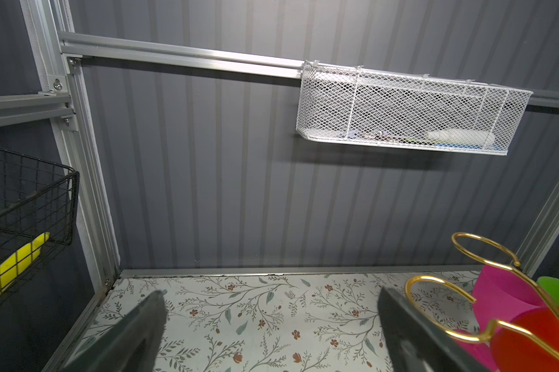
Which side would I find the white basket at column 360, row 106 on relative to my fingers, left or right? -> right
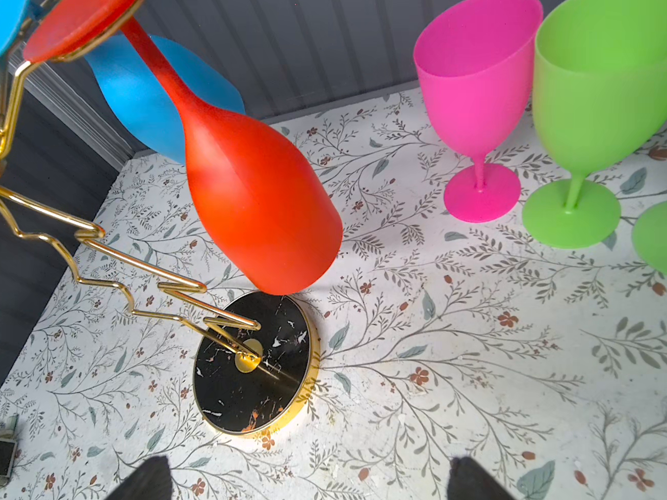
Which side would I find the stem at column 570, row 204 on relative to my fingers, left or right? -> right
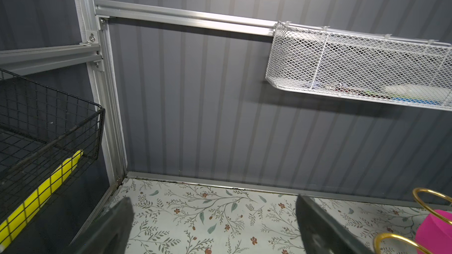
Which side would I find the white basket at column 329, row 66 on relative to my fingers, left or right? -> right
